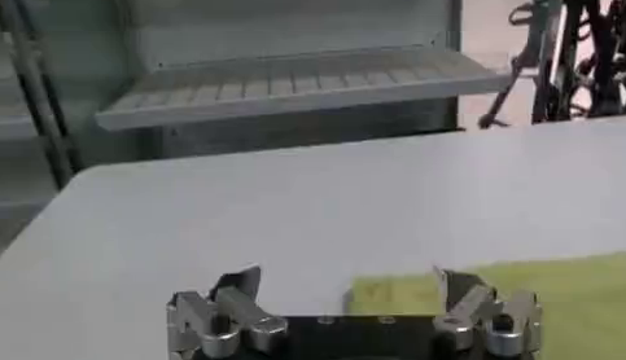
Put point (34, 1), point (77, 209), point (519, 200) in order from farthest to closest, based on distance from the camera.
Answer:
point (34, 1), point (77, 209), point (519, 200)

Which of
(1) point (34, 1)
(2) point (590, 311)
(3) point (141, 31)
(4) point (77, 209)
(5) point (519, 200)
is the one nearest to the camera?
(2) point (590, 311)

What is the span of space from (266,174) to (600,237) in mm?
297

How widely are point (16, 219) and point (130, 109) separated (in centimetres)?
66.4

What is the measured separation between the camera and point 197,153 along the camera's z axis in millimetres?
1291

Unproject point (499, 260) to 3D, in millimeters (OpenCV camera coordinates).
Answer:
(131, 57, 297)

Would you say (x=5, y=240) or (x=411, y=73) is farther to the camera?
(x=5, y=240)

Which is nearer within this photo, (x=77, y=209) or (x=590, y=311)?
(x=590, y=311)

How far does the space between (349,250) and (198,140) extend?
1040 millimetres

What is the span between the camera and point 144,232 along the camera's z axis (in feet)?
1.190

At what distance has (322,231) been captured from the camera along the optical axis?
0.346 m

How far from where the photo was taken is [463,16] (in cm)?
121.3

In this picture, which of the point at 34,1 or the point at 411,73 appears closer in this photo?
the point at 34,1

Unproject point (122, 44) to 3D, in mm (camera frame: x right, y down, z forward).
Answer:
(-503, -357, 1128)

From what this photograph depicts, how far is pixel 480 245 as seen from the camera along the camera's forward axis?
1.029ft

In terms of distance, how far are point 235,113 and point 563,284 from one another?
76.3 centimetres

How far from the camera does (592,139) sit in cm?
46.7

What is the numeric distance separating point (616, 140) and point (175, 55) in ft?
3.505

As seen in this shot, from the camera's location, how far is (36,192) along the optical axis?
1297mm

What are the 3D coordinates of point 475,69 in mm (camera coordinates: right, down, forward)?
(389, -266, 1011)

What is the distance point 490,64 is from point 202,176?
84.2 cm

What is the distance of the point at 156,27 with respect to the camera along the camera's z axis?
3.799 feet

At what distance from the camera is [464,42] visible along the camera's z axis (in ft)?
4.148
